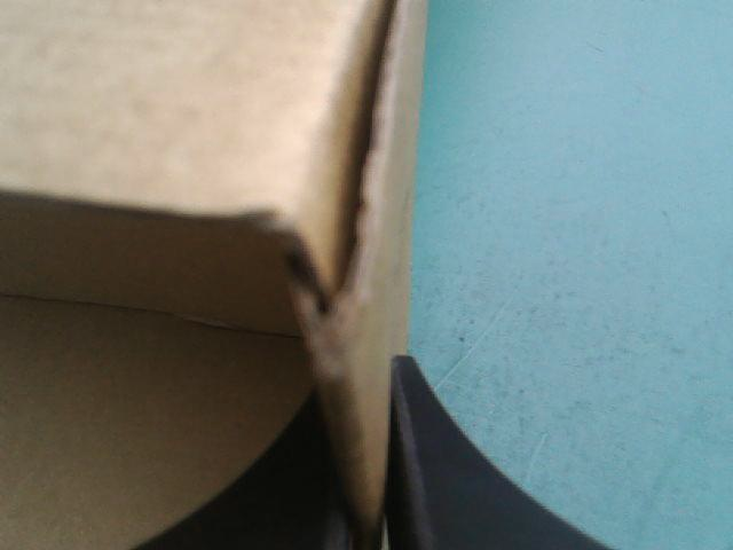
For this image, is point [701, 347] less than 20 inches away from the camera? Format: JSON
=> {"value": true}
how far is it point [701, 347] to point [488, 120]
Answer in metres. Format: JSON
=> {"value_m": 0.148}
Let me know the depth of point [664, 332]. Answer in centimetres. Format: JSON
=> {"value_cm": 24.0}
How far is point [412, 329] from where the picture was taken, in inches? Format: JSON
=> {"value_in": 9.7}
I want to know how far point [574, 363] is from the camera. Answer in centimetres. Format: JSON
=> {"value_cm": 23.5}
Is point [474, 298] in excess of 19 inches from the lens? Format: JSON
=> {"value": false}
